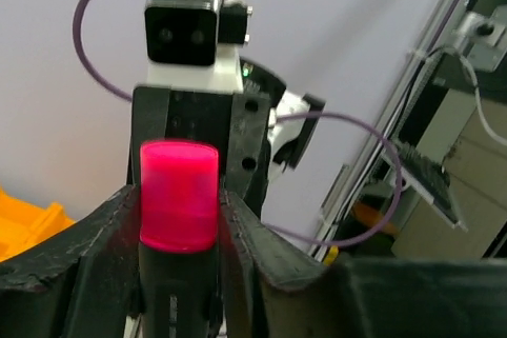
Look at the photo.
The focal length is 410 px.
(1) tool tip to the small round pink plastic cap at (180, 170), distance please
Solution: 0.8 inches
